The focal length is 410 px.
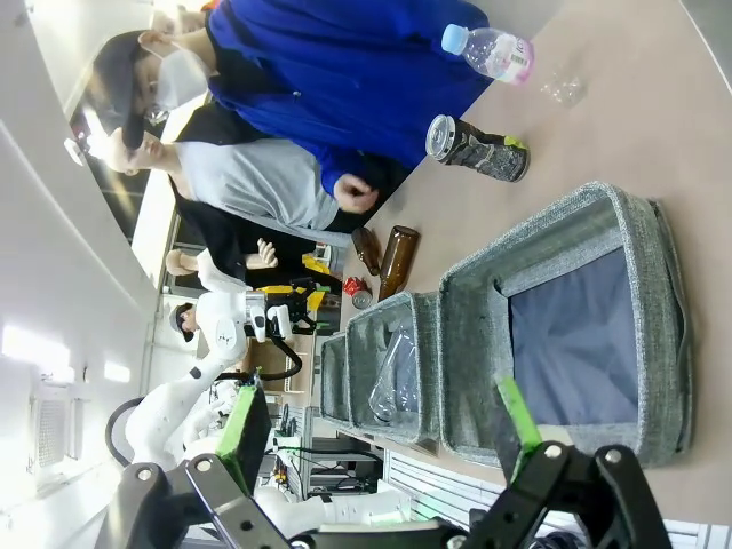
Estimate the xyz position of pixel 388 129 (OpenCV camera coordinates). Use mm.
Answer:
(43, -301, 782)

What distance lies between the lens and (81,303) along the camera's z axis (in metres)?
2.711

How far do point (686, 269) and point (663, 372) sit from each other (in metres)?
0.103

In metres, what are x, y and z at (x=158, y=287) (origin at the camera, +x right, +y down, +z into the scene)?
(-2.496, 0.063, 4.562)

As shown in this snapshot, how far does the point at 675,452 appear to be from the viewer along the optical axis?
248mm

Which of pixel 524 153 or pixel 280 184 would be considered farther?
pixel 280 184

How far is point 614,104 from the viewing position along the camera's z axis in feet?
1.172

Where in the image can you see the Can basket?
(658, 297)

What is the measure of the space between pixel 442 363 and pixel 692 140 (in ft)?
1.209

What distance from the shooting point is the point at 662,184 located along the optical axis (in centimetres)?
30.1

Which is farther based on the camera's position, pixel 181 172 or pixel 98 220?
pixel 98 220

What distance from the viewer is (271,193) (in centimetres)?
122.1

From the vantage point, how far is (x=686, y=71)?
0.262 meters

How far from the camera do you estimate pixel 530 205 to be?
494 mm

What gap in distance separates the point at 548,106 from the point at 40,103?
102.30 inches

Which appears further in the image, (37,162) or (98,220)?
(98,220)

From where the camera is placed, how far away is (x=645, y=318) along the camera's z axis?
0.236 metres

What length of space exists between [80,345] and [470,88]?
3.282 metres

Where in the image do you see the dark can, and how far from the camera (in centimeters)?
(480, 148), 48.2 centimeters
